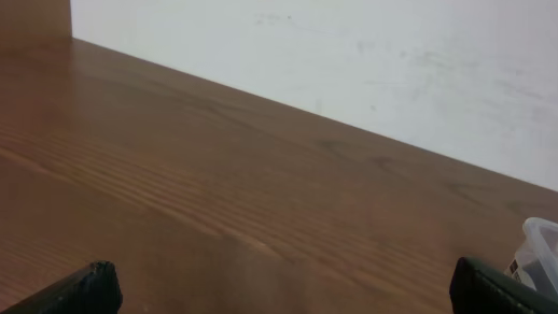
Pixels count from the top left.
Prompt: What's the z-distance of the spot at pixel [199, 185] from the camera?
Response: approximately 15.3 in

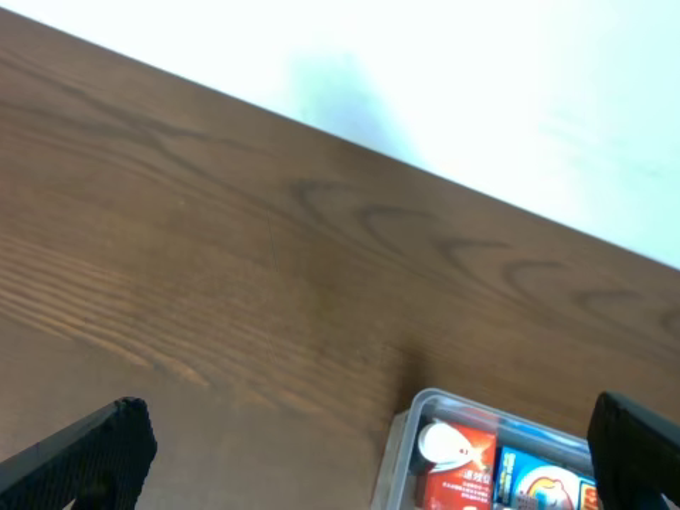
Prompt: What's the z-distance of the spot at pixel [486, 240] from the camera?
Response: approximately 23.8 in

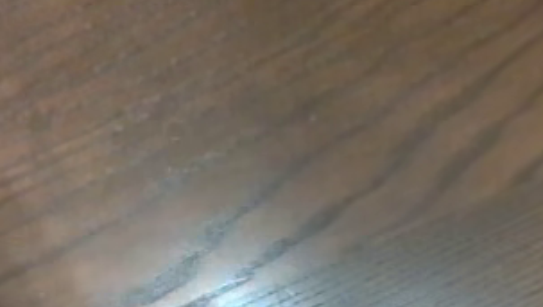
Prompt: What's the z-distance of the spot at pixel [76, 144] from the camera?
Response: approximately 9.7 in

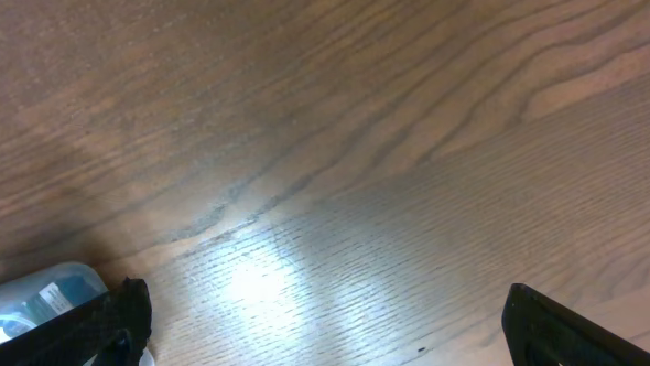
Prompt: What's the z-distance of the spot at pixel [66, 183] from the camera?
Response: approximately 9.3 in

